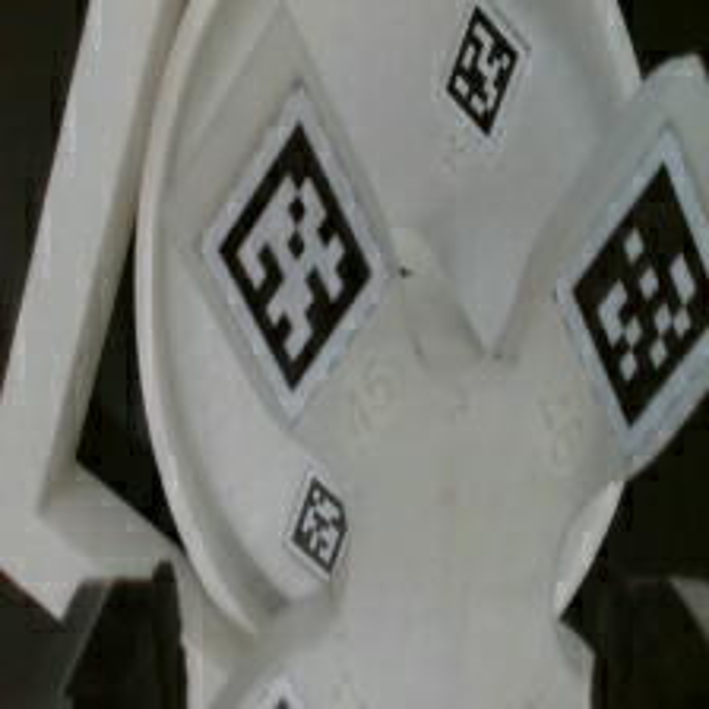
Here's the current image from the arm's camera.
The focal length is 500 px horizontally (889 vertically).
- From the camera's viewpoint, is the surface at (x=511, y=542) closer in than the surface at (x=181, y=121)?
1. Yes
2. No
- 1. Yes
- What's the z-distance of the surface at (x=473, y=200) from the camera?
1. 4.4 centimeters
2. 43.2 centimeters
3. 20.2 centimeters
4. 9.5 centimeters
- 3. 20.2 centimeters
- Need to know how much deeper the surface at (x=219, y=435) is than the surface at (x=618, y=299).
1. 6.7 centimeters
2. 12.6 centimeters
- 2. 12.6 centimeters
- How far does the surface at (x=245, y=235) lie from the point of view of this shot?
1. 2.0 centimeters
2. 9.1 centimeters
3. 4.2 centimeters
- 2. 9.1 centimeters
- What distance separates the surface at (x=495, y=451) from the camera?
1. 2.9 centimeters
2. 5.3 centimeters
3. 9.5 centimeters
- 3. 9.5 centimeters
